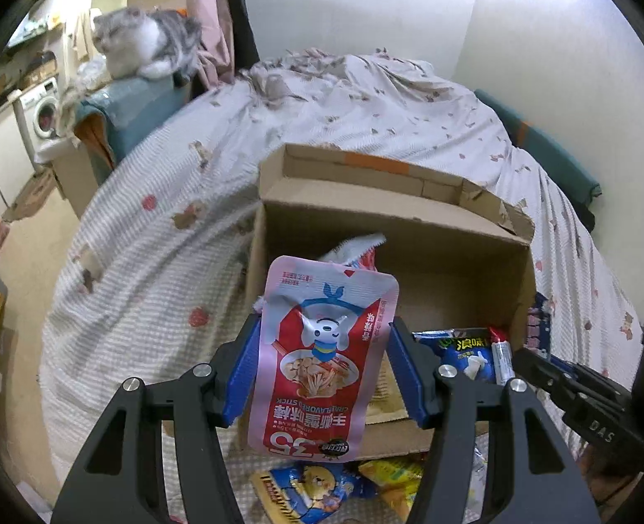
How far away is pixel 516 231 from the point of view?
240mm

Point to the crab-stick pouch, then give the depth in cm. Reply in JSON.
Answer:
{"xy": [318, 363], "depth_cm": 10.5}

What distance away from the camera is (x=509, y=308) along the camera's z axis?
0.235m

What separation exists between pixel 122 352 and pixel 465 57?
2.052 m

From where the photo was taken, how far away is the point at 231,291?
0.279 meters

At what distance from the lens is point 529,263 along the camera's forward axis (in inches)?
8.33

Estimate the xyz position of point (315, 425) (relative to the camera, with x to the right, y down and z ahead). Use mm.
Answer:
(-3, 75, 99)

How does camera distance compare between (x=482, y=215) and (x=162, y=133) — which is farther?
(x=162, y=133)

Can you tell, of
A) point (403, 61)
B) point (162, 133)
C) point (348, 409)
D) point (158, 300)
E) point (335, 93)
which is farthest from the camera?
point (403, 61)

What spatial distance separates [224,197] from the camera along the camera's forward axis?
33.0 centimetres

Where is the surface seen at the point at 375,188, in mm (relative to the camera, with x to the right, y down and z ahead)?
(78, -107, 356)

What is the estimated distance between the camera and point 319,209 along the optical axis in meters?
0.190

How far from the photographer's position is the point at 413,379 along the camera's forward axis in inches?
2.95

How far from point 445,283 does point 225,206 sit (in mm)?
311

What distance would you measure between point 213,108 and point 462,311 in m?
0.628

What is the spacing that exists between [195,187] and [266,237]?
244mm

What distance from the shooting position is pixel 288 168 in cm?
33.9

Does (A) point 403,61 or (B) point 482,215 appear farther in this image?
(A) point 403,61
